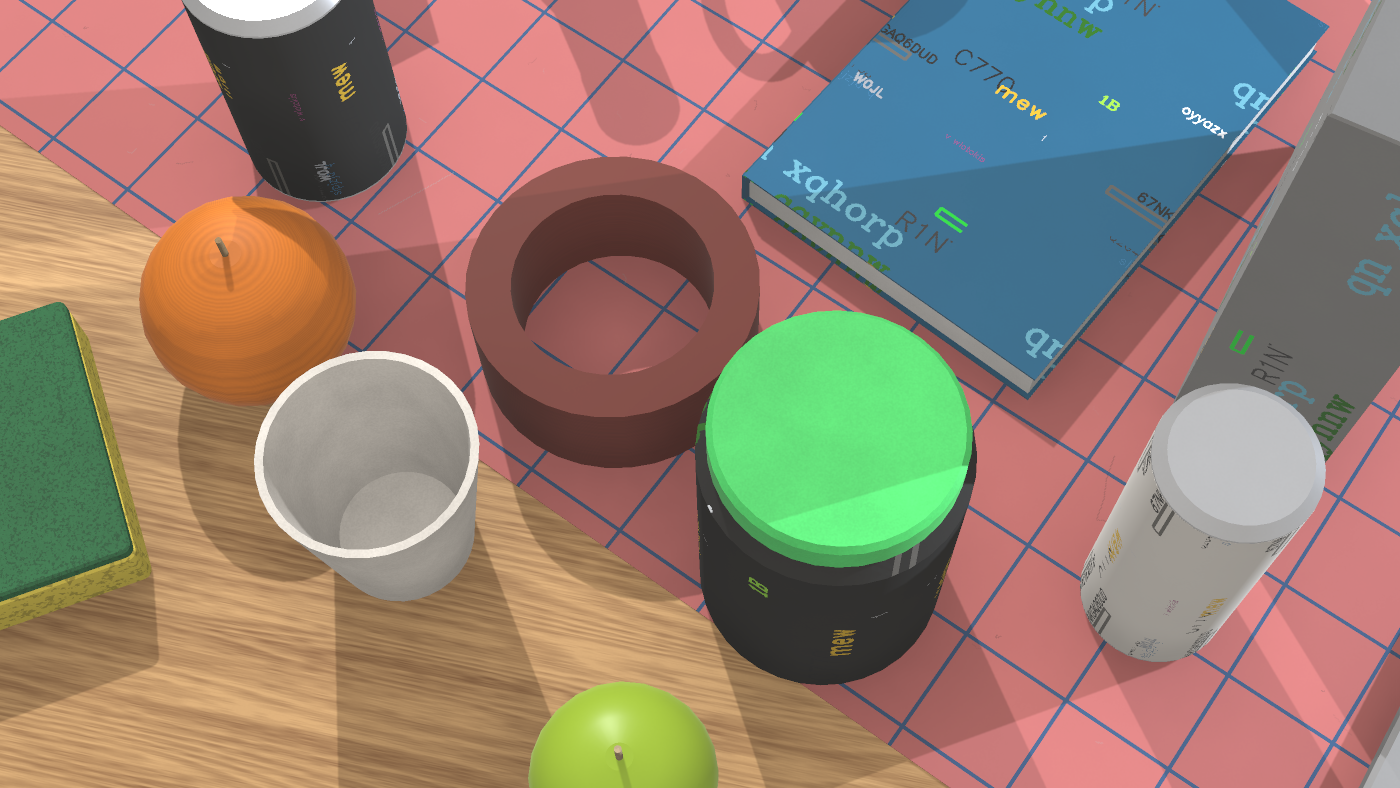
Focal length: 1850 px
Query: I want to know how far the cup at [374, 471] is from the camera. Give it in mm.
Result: 701 millimetres
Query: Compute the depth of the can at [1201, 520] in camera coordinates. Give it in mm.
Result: 557 millimetres
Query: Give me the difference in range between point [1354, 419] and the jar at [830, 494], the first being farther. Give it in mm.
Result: 87 millimetres
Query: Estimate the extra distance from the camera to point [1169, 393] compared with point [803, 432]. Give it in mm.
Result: 154 millimetres
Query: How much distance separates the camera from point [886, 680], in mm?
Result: 673 millimetres
